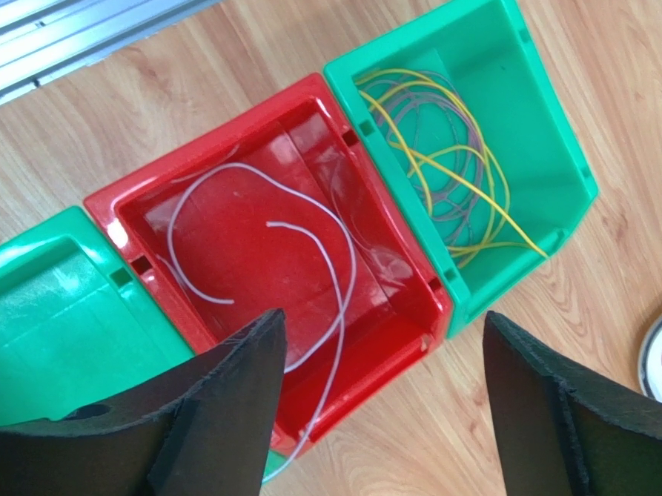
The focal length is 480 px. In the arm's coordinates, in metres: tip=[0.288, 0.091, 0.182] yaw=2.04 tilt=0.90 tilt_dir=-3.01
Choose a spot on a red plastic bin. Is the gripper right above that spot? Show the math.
Red plastic bin: pixel (241, 259)
Spot straight below the gripper: (282, 283)
Error right in the picture ≈ -0.025 m
Error up in the picture ≈ 0.014 m
Picture right, in the arm's axes = (cos(yaw), sin(yaw)) = (cos(2.04), sin(2.04)) = (-0.452, 0.892)
Picture up, in the arm's axes = (-sin(yaw), cos(yaw)) = (-0.892, -0.452)
Move = error right × picture right + error up × picture up = -0.025 × (-0.452, 0.892) + 0.014 × (-0.892, -0.452) = (-0.001, -0.029) m
Goal = tip + move = (0.288, 0.091) + (-0.001, -0.029) = (0.287, 0.062) m
Length of the move = √((-0.001)² + (-0.029)²) = 0.029 m
Lined up (within 0.02 m)? 0.029 ≥ 0.02, so no
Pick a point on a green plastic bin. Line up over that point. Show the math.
Green plastic bin: pixel (514, 116)
Spot straight below the gripper: (282, 283)
Error right in the picture ≈ 0.138 m
Error up in the picture ≈ 0.108 m
Picture right, in the arm's axes = (cos(yaw), sin(yaw)) = (cos(2.04), sin(2.04)) = (-0.452, 0.892)
Picture up, in the arm's axes = (-sin(yaw), cos(yaw)) = (-0.892, -0.452)
Move = error right × picture right + error up × picture up = 0.138 × (-0.452, 0.892) + 0.108 × (-0.892, -0.452) = (-0.159, 0.074) m
Goal = tip + move = (0.288, 0.091) + (-0.159, 0.074) = (0.129, 0.165) m
Length of the move = √((-0.159)² + 0.074²) = 0.175 m
Lined up before the move (within 0.02 m)? 0.175 ≥ 0.02, so no
